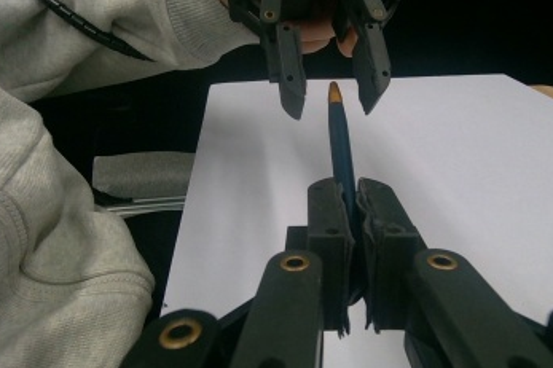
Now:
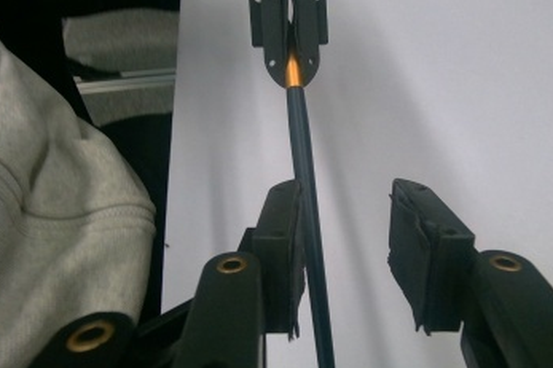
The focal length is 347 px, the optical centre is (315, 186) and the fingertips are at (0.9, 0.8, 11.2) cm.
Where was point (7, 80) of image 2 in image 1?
[42, 151]
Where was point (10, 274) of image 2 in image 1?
out of view
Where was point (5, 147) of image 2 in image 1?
[26, 197]
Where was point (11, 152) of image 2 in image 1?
[30, 202]
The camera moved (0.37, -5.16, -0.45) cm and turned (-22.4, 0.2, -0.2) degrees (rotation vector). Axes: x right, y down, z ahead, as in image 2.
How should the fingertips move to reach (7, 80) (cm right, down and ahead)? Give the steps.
Same point in image 1: (42, 151)
Lens distortion: small
Corrected for the turn = (42, 151) rotated by (22.4, -0.2, 0.2) degrees = (5, -1)
Parallax in y = -1 - 80 = -81 px
Pixels from centre = -1 - 186 = -187 px
Depth = (focal length * move down - pixels from centre * move ahead) / parallax = (347 * (-5.16) - (-187) * (-0.45)) / (-81) = (-1790.52 - 84.15) / (-81) = -1874.67 / (-81) = 23.1 cm
Right of the camera: about -20.8 cm
Down from the camera: about -7.1 cm
From the fingertips = (right, down, depth) - fingertips = (-20.8, -7.1, 23.1) - (0.9, 0.8, 11.2) = (-21.7, -7.9, 11.9) cm
Between the fingers? no
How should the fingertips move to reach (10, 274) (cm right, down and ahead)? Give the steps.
Same point in image 1: out of view, so can't triangulate
Estimated depth: about 20.2 cm
Right of the camera: about -18.0 cm
Down from the camera: about 5.2 cm
From the fingertips = (right, down, depth) - fingertips = (-18.0, 5.2, 20.2) - (0.9, 0.8, 11.2) = (-18.9, 4.4, 9.0) cm
Between the fingers? no
